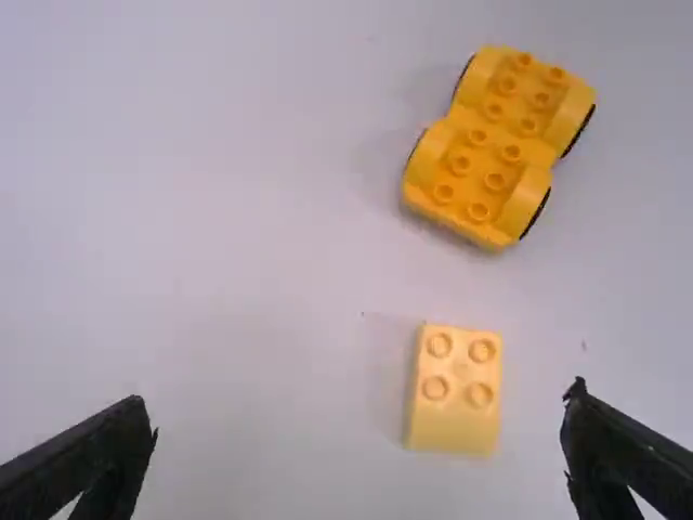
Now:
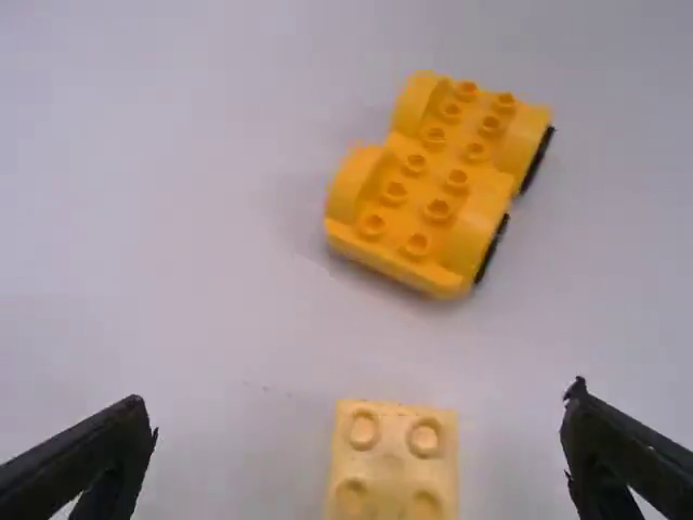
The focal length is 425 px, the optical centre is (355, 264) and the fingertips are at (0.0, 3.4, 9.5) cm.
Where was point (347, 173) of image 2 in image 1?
[426, 152]
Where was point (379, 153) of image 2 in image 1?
[451, 133]
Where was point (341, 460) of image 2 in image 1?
[425, 365]
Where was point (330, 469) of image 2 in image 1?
[418, 370]
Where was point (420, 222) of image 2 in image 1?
[481, 191]
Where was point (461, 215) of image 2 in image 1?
[514, 191]
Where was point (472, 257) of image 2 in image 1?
[520, 222]
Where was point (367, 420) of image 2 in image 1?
[442, 339]
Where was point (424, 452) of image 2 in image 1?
[481, 359]
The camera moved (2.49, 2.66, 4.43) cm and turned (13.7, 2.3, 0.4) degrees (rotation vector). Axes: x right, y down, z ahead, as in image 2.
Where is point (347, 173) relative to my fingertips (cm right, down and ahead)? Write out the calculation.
Match in image 1: (426, 152)
Lens distortion: small
With the camera's turn undone = (426, 152) rotated by (-13.7, -2.3, -0.4) degrees = (406, 256)
Shift in y = 256 - 173 = 83 px
Pixels from centre = 256 - 264 = -8 px
Depth = (focal length * move down - pixels from centre * move ahead) / shift = (425 * 2.66 - (-8) * 4.43) / 83 = (1130.5 - (-35.44)) / 83 = 1165.94 / 83 = 14.0 cm
Right of the camera = (x - centre x) * depth / focal length = (347 - 355) * 14.0 / 425 = -0.3 cm
Down from the camera = (y - centre y) * depth / focal length = (173 - 264) * 14.0 / 425 = -3.0 cm
From the fingertips = (right, down, depth) - fingertips = (-0.3, -3.0, 14.0) - (0.0, 3.4, 9.5) = (-0.3, -6.4, 4.5) cm
Would closing now pinch that exact spot? no
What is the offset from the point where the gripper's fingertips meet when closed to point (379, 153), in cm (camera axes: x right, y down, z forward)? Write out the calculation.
Match in image 1: (451, 133)
Lens distortion: small
With the camera's turn undone = (451, 133) rotated by (-13.7, -2.3, -0.4) degrees = (429, 239)
Shift in y = 239 - 153 = 86 px
Pixels from centre = 239 - 264 = -25 px
Depth = (focal length * move down - pixels from centre * move ahead) / shift = (425 * 2.66 - (-25) * 4.43) / 86 = (1130.5 - (-110.75)) / 86 = 1241.25 / 86 = 14.4 cm
Right of the camera = (x - centre x) * depth / focal length = (379 - 355) * 14.4 / 425 = 0.8 cm
Down from the camera = (y - centre y) * depth / focal length = (153 - 264) * 14.4 / 425 = -3.8 cm
From the fingertips = (right, down, depth) - fingertips = (0.8, -3.8, 14.4) - (0.0, 3.4, 9.5) = (0.8, -7.2, 4.9) cm
Would closing now pinch that exact spot? no
